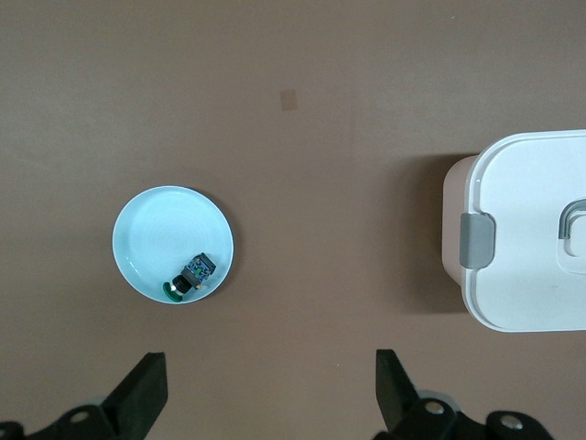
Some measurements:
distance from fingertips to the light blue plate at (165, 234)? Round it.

17 inches

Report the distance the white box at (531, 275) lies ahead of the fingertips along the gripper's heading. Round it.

9 inches

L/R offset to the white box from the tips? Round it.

Right by 11 inches

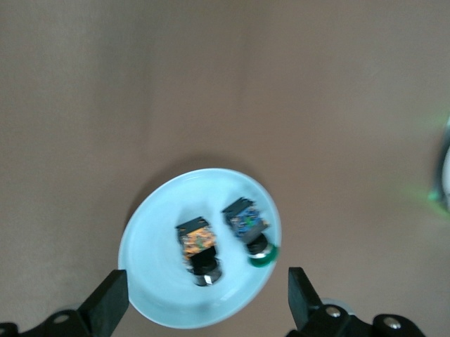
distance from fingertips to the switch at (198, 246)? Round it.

5 inches

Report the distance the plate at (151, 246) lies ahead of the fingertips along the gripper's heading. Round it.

5 inches

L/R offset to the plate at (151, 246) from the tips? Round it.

Left by 3 inches

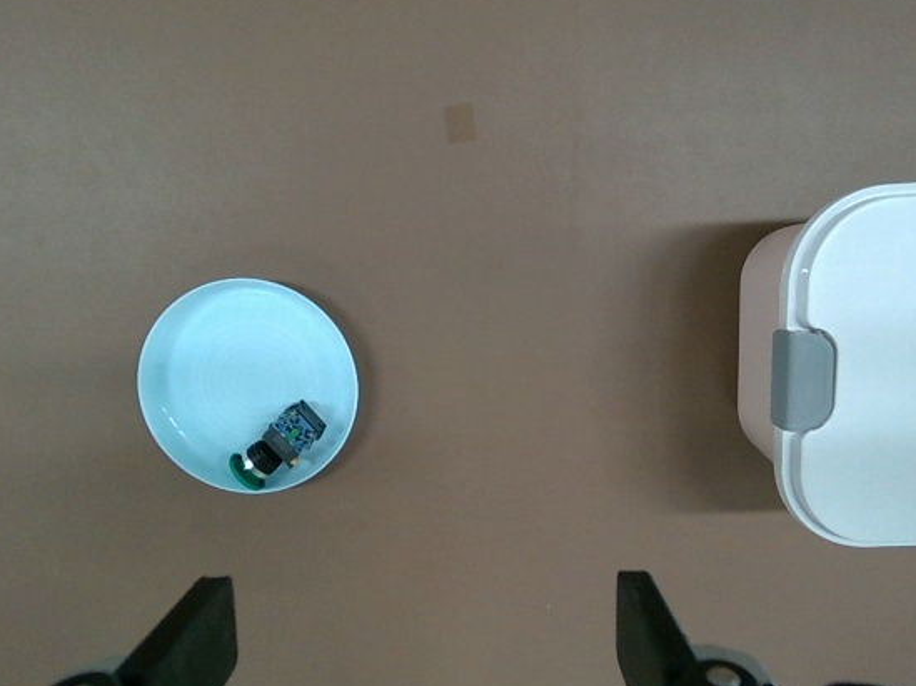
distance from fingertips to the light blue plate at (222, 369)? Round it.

17 inches

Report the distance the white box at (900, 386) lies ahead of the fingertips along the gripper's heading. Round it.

9 inches

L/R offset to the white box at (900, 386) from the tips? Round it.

Right by 11 inches

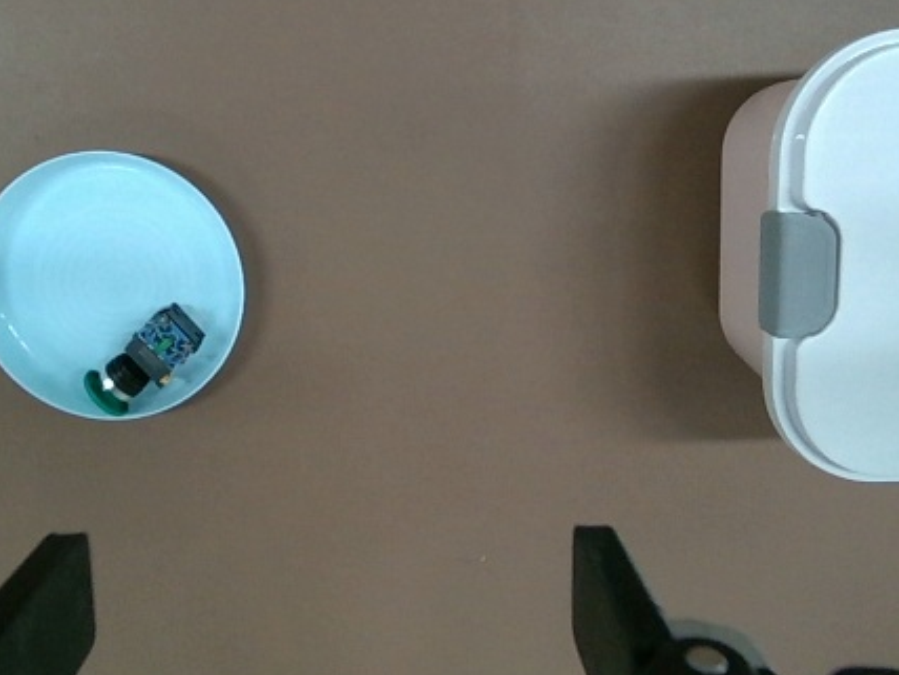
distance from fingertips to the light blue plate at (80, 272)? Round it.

18 inches

